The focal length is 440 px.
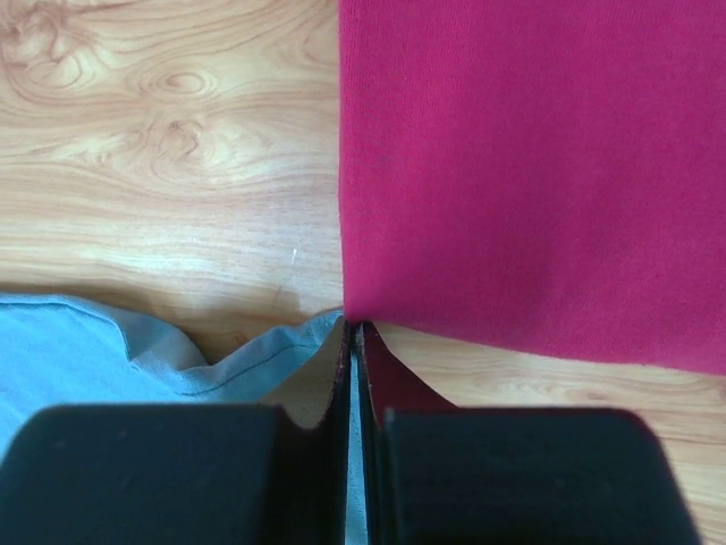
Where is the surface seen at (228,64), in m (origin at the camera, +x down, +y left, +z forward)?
(-0.063, 0.039, 0.133)

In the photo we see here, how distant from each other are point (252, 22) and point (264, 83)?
0.02 meters

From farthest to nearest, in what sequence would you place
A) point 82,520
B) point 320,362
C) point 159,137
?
point 159,137
point 320,362
point 82,520

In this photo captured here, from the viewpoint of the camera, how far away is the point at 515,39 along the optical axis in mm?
104

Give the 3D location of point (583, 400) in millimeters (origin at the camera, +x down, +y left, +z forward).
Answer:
(43, -74, 144)

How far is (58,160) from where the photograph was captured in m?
0.16

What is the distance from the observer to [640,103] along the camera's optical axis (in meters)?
0.10

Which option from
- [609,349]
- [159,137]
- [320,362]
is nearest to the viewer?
[320,362]

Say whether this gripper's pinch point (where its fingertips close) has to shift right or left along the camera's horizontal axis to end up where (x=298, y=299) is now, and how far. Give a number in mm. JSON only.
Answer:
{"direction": "left", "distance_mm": 20}

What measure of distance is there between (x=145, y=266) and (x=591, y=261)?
0.15 m

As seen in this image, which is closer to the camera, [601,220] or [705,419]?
[601,220]

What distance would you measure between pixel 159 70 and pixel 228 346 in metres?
0.10

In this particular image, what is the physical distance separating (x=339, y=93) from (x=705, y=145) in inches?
3.58

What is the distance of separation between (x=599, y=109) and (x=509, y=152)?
0.02 metres

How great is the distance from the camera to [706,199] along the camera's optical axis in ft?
0.34

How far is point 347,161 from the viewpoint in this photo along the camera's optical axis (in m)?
0.13

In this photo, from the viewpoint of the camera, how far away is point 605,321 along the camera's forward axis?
12.1cm

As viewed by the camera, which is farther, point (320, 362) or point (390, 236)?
point (390, 236)

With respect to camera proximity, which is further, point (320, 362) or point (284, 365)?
point (284, 365)

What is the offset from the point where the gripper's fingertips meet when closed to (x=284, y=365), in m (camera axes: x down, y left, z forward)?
(0.014, 0.026, 0.010)

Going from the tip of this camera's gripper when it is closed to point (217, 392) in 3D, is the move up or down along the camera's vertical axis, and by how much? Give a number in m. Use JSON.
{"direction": "down", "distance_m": 0.021}

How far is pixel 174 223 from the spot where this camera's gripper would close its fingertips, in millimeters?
75

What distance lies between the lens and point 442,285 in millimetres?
131

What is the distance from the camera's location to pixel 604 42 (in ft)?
0.33

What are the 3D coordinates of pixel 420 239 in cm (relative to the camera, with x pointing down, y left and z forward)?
(-0.9, -1.8, 12.8)

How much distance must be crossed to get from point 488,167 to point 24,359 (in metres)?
0.21

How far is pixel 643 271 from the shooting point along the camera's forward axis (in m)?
0.11
